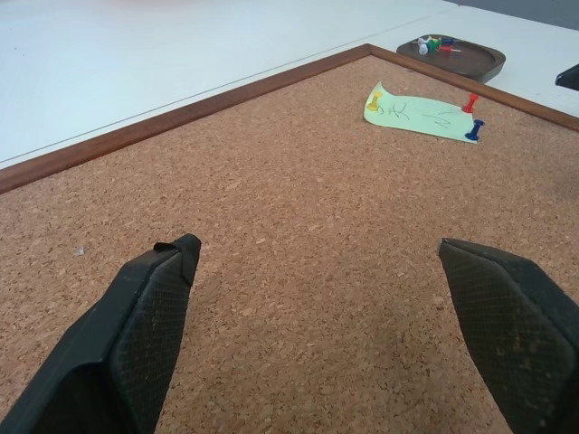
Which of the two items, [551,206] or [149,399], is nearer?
[149,399]

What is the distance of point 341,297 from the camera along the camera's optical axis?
0.14 meters

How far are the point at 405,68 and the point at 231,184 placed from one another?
0.701 ft

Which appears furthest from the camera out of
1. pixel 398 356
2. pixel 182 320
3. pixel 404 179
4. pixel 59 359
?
pixel 404 179

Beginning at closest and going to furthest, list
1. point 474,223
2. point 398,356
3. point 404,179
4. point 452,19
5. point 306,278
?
point 398,356 < point 306,278 < point 474,223 < point 404,179 < point 452,19

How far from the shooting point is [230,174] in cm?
19.1

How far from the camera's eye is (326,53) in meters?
0.36

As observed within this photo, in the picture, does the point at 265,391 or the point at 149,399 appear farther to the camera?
the point at 265,391

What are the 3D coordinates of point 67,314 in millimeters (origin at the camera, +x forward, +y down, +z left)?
(129, 35, 82)

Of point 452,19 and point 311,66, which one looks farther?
point 452,19

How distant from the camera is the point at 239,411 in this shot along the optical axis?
0.11 m

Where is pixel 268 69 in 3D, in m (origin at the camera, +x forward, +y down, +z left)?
(0.326, -0.139, 0.020)

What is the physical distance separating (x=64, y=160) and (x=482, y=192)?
227 mm

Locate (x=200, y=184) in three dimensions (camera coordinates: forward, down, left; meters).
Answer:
(0.184, -0.018, 0.046)

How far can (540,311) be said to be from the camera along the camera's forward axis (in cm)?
6.0

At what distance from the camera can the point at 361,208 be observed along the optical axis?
175 mm

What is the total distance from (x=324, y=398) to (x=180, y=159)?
0.14m

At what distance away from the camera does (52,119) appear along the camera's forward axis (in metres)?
0.25

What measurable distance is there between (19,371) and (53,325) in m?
0.02

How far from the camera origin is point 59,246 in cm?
15.2

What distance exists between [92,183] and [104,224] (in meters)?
0.03

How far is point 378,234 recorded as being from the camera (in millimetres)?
163

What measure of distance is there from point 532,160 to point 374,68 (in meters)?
0.15
